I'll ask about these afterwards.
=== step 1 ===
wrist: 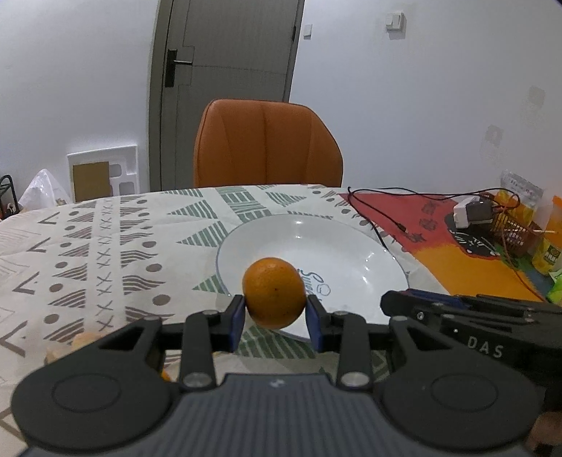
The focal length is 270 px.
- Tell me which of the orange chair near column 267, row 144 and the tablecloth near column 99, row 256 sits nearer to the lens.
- The tablecloth
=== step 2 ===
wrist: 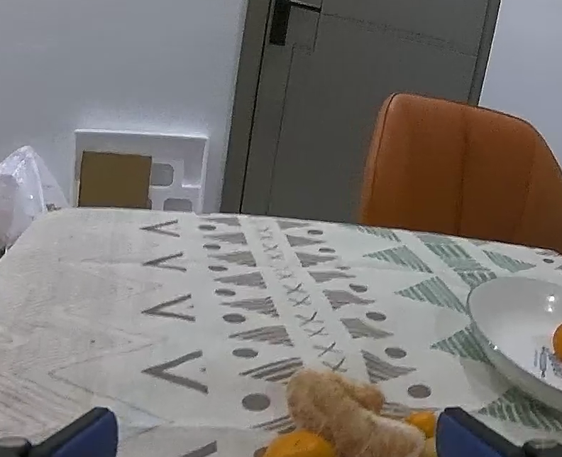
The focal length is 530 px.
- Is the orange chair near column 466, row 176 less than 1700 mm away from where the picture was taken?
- Yep
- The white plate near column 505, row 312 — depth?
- 463 mm
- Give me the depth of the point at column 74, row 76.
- 1642 mm
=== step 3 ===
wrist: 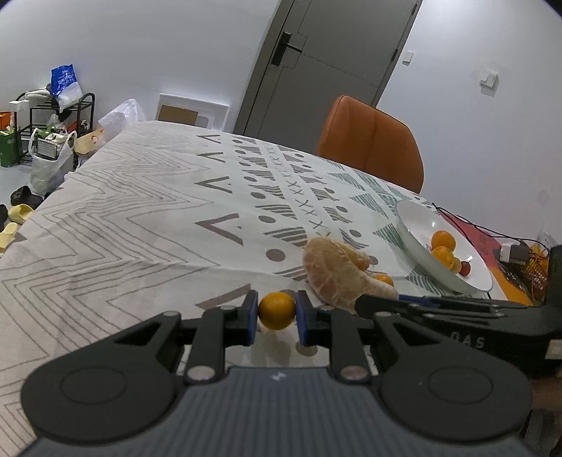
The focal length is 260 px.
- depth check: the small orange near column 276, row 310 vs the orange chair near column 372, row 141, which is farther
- The orange chair
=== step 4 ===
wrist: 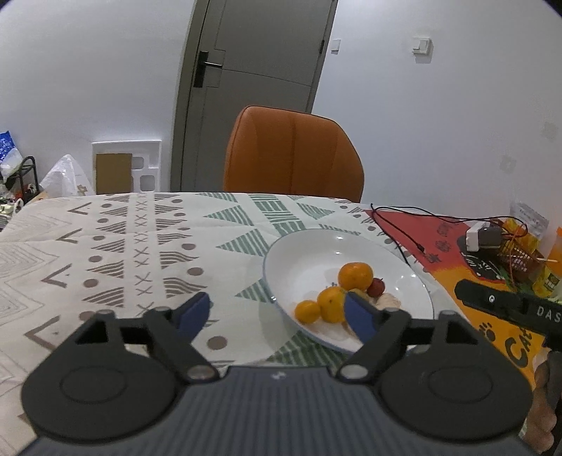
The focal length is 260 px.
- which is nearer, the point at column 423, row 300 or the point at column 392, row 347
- The point at column 392, row 347
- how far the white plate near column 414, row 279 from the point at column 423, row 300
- 38 mm
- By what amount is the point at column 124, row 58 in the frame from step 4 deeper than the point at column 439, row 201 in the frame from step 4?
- 189 mm
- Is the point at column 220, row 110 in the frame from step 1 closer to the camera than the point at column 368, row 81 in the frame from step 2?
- Yep
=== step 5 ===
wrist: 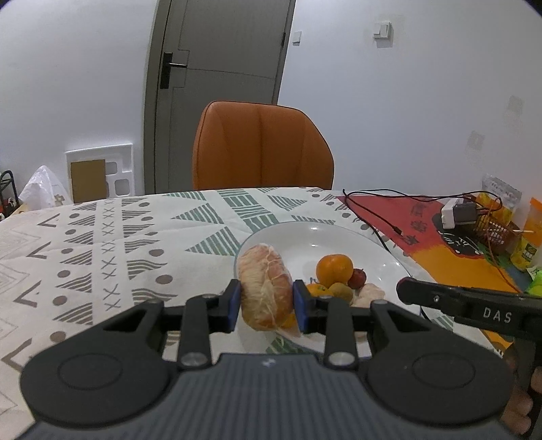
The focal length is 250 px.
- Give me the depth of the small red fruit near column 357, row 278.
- 280 mm
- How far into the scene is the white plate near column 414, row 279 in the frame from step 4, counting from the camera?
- 307 mm
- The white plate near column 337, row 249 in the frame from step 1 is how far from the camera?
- 343 mm
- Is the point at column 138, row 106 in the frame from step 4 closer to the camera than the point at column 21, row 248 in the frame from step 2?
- Nope
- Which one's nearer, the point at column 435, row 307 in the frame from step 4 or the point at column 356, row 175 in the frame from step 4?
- The point at column 435, row 307 in the frame from step 4
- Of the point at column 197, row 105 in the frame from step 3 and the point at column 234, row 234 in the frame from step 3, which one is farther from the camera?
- The point at column 197, row 105 in the frame from step 3
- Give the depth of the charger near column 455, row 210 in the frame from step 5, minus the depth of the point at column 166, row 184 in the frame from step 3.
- 232 mm
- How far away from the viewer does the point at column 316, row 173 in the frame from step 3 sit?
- 448 mm
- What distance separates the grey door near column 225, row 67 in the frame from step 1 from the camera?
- 1397 mm
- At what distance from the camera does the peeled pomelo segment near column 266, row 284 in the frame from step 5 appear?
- 130 mm
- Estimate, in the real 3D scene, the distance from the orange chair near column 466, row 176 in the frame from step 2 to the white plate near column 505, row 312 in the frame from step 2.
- 534 mm
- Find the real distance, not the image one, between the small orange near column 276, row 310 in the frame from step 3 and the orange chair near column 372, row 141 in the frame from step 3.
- 845 mm
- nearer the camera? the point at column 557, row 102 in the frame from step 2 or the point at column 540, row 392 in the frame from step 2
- The point at column 540, row 392 in the frame from step 2
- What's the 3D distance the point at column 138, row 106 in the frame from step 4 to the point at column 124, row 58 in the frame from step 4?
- 336 mm
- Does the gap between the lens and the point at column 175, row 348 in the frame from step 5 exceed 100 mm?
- Yep
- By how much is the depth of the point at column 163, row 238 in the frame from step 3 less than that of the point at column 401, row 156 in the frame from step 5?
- 677 mm
